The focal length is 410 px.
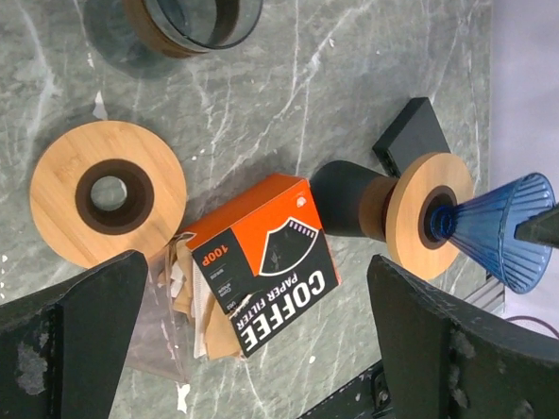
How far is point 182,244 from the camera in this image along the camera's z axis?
35.4 centimetres

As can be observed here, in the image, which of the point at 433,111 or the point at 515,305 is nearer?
the point at 433,111

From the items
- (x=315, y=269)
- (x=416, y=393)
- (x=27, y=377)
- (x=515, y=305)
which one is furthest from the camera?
(x=515, y=305)

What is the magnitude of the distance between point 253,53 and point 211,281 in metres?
0.224

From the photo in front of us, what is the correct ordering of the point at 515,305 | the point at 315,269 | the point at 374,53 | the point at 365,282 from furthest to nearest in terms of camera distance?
the point at 515,305 > the point at 365,282 > the point at 374,53 > the point at 315,269

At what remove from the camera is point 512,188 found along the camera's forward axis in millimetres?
324

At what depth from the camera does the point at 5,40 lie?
0.928 ft

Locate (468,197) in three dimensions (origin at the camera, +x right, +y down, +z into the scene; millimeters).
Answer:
(189, -12, 409)

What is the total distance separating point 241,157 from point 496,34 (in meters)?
0.507

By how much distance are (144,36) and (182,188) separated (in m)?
0.131

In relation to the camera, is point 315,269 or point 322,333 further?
point 322,333

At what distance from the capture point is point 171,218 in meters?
0.352

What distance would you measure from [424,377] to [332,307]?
0.448 meters

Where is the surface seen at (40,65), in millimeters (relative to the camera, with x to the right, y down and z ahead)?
(-178, -107, 298)

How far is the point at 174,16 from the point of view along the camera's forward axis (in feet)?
1.127

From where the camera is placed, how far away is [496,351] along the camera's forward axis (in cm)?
6.6

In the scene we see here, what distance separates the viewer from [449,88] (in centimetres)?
60.1

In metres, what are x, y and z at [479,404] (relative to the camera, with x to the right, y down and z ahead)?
(0.034, 0.034, 0.070)

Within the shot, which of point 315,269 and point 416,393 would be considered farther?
point 315,269

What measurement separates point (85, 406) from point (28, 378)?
3.0 centimetres

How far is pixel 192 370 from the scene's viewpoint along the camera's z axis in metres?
0.421

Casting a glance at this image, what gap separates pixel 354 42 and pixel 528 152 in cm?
39.9

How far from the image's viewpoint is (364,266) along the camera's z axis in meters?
0.555
